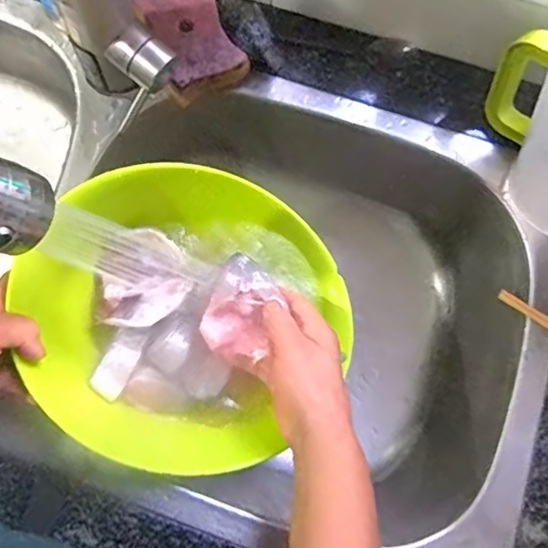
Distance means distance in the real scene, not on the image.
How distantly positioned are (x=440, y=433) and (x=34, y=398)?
0.39 metres

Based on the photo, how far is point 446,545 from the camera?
18.91 inches

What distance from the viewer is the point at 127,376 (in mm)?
474

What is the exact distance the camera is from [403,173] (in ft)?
2.14

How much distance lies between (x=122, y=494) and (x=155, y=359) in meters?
0.11

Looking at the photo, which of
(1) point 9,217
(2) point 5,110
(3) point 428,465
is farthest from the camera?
(2) point 5,110

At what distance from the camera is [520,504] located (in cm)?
49.3

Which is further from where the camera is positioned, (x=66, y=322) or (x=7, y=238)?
(x=66, y=322)

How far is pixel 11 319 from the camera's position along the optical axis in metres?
0.38

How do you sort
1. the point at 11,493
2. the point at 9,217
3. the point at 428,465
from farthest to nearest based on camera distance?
1. the point at 428,465
2. the point at 11,493
3. the point at 9,217

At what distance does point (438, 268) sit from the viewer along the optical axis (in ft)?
2.15

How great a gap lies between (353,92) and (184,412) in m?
0.34

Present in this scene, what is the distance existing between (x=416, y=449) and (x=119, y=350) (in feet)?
1.05

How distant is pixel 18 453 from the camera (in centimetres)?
46.1

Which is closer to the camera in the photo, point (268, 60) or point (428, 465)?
point (268, 60)

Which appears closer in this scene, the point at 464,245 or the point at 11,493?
the point at 11,493

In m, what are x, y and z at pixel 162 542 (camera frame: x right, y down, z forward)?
(-0.091, 0.212, 0.461)

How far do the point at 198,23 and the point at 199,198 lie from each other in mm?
160

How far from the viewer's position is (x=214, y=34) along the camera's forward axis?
1.564ft

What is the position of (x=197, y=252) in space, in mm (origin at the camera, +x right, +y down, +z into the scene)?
(-73, -22, 520)

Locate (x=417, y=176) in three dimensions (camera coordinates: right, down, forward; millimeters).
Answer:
(162, -114, 650)

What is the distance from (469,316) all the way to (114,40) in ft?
1.50

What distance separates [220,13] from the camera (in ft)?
1.63
